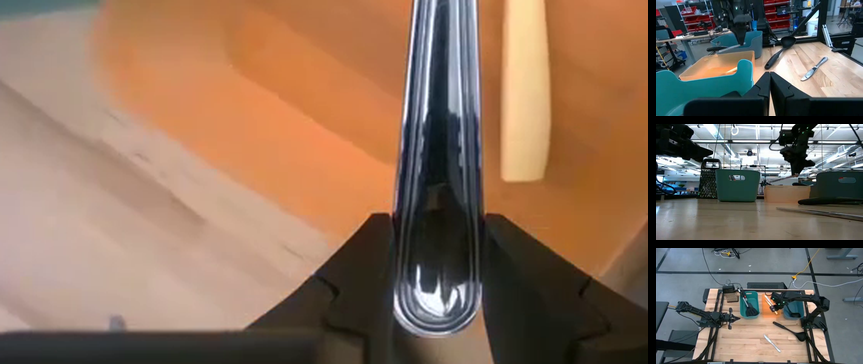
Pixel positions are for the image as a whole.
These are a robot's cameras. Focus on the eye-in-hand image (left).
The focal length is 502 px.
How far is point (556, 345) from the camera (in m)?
0.07
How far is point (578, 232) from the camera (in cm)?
22.1
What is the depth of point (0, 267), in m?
0.31
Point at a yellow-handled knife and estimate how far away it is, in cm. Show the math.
Position in the image: (526, 40)
Edges: (505, 26), (546, 26)
Size in pixels = 546 - 505 = 41 px
Physical size ~ 1.6 cm
Depth = focal length * physical size / size in pixels = 502 * 1.6 / 41 = 19.6 cm
